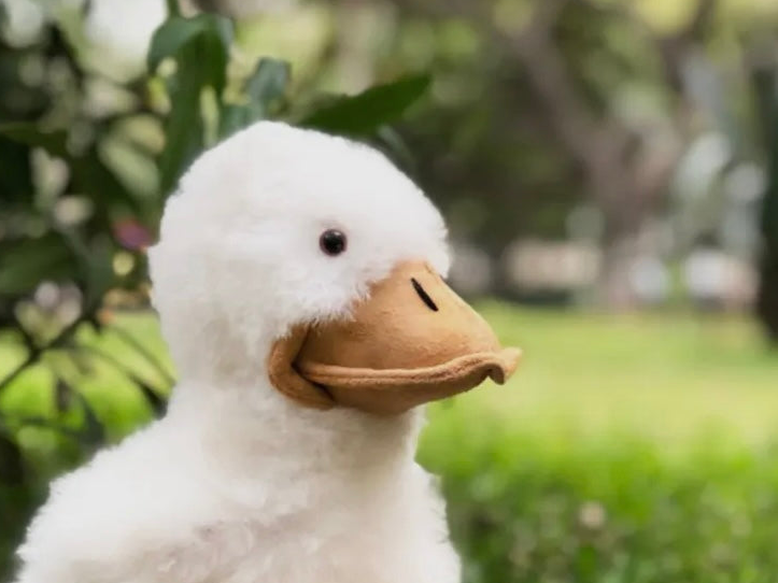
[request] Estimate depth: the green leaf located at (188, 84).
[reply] ~89.8 cm
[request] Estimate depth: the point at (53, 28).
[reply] ~116.4 cm
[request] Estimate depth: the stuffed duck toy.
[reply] ~66.6 cm
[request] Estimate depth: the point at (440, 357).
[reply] ~64.5 cm
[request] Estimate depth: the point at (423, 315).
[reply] ~65.1 cm
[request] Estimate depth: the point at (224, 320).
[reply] ~66.7 cm
